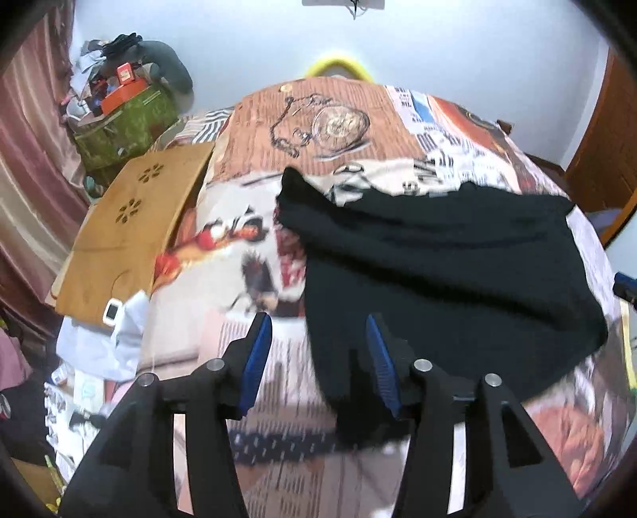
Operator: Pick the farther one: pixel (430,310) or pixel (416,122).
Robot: Pixel (416,122)
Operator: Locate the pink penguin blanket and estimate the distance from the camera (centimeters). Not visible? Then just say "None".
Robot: None
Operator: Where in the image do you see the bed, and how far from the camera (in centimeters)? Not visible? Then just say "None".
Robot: (338,120), 47.5 centimeters
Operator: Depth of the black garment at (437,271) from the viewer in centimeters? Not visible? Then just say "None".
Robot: Approximately 20.2 centimeters
